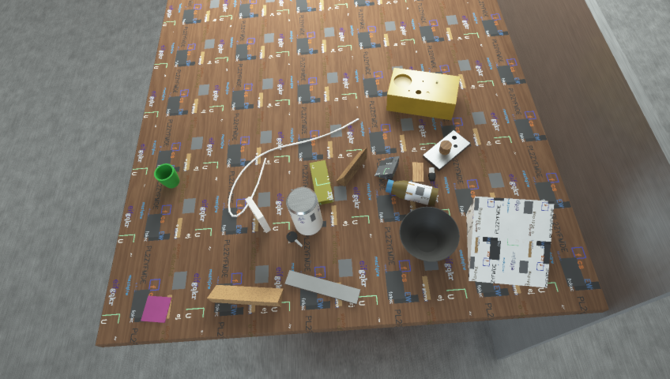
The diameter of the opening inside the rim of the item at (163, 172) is 0.04 m.
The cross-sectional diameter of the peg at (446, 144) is 0.03 m.
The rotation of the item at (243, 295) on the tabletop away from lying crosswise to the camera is 4 degrees.
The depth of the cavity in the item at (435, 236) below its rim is 0.05 m.
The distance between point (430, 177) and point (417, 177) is 0.03 m.
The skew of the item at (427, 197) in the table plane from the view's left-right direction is 18 degrees.
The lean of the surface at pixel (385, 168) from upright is 50 degrees.
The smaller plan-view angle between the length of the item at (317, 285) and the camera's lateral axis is 17 degrees.
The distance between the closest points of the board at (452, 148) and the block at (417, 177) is 0.02 m.
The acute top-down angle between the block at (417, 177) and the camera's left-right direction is 86 degrees.
